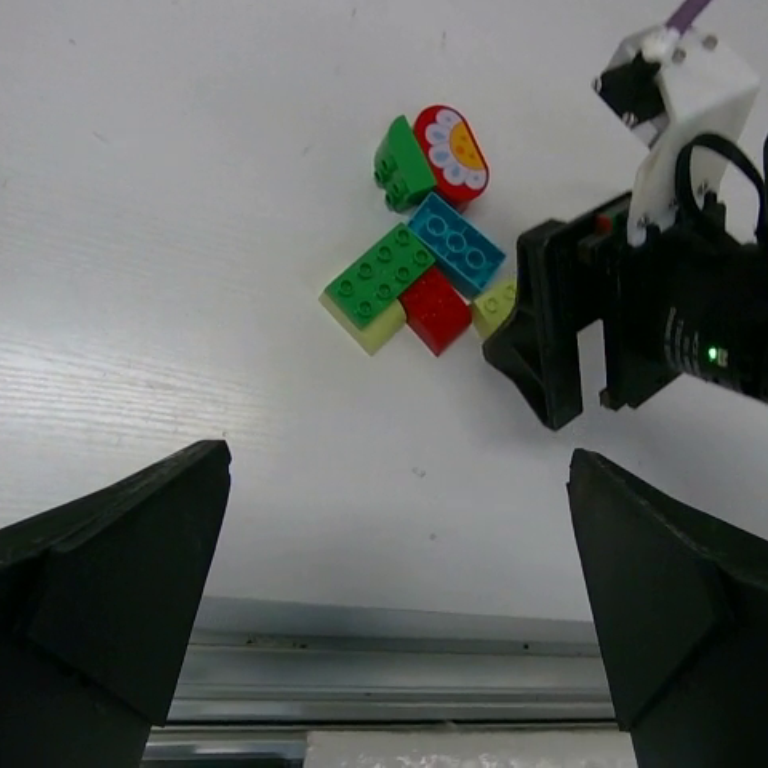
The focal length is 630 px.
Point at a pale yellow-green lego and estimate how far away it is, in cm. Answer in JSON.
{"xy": [373, 336], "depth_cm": 37.6}
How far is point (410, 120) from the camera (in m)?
0.414
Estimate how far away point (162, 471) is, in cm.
12.1
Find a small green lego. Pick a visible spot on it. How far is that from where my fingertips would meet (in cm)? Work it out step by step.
Where the fingertips would meet: pixel (395, 460), depth: about 14.9 cm
Small green lego: pixel (405, 175), depth: about 37.6 cm
Forward = object depth - fingertip depth = 37.6 - 14.9 = 22.7 cm
Right of the fingertips: about -0.3 cm
Down from the fingertips: about -14.5 cm
Total distance = sqrt(forward^2 + right^2 + down^2) = sqrt(22.7^2 + (-0.3)^2 + (-14.5)^2) = 26.9 cm
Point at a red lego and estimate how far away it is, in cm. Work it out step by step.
Pixel: (437, 311)
Edges: (413, 285), (458, 336)
Span in pixels = sqrt((458 - 413)^2 + (336 - 285)^2) = 68 px
Real span: about 4.3 cm
Depth = focal length * real span / span in pixels = 630 * 4.3 / 68 = 39.8 cm
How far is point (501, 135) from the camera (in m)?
0.436
